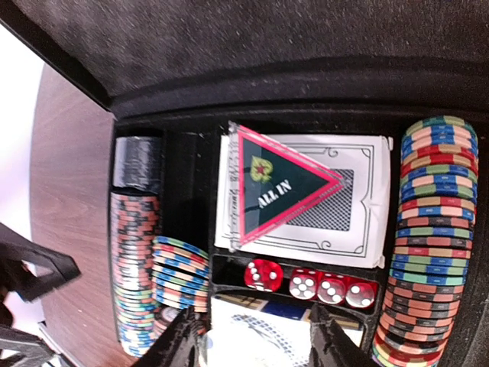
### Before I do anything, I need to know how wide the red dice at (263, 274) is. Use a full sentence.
The physical width of the red dice at (263, 274) comes out to 22 mm.

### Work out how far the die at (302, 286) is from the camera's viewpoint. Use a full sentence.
The depth of the die at (302, 286) is 131 mm.

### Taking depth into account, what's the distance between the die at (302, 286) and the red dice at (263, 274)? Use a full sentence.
The die at (302, 286) and the red dice at (263, 274) are 23 mm apart.

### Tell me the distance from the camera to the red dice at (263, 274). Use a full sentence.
The distance between the camera and the red dice at (263, 274) comes out to 141 mm.

